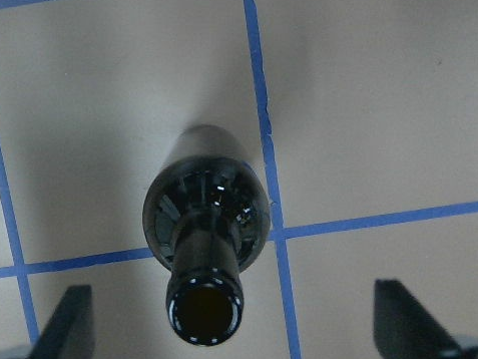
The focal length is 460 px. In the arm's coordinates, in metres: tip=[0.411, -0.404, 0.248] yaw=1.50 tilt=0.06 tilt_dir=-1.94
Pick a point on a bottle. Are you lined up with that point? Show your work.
Bottle: pixel (204, 221)
Where the gripper would land: (230, 283)
Offset right in the image: about -0.011 m
Offset up in the image: about 0.006 m
Image right, in the arm's axes = (cos(yaw), sin(yaw)) = (cos(1.50), sin(1.50)) = (0.071, 0.997)
Image up, in the arm's axes = (-sin(yaw), cos(yaw)) = (-0.997, 0.071)
Move = offset right * image right + offset up * image up = -0.011 * (0.071, 0.997) + 0.006 * (-0.997, 0.071) = (-0.007, -0.011) m
New position = tip + move = (0.411, -0.404) + (-0.007, -0.011) = (0.404, -0.415) m
Distance to move = sqrt((-0.007)^2 + (-0.011)^2) = 0.013 m
Lined up (within 0.02 m)? 0.013 < 0.02, so yes
